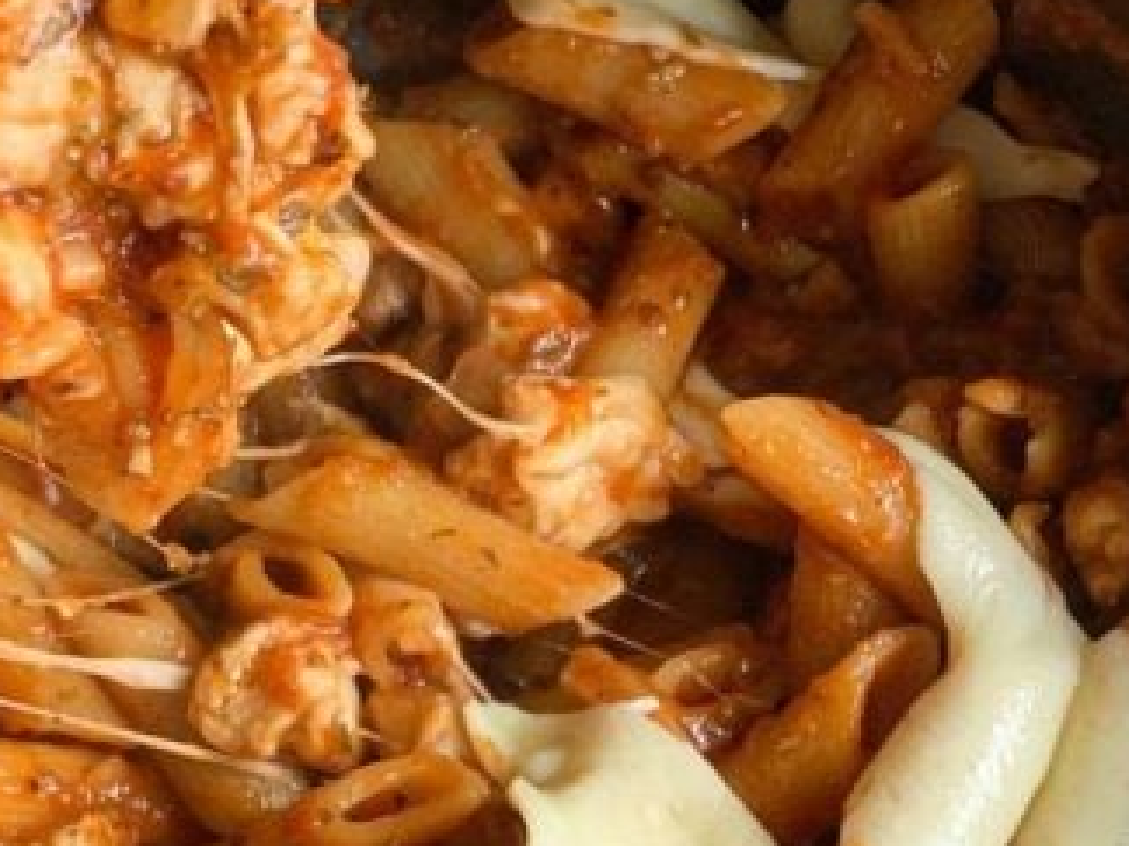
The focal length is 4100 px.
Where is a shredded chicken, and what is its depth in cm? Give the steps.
Pixel: (576, 457)
Endpoints: (444, 461), (698, 457)
Span in pixels = √((698 - 444)² + (461 - 457)²) = 254 px
Physical span ≈ 2.7 cm
Depth = focal length · physical span / span in pixels = 4100 · 2.7 / 254 = 43.6 cm
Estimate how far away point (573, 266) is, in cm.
45.3
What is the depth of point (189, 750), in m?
0.43
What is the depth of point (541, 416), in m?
0.43
